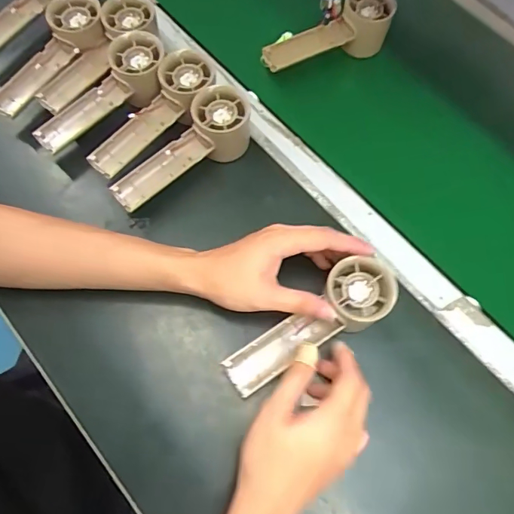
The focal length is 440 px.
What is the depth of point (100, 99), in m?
0.44
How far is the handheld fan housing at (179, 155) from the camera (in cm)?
43.7
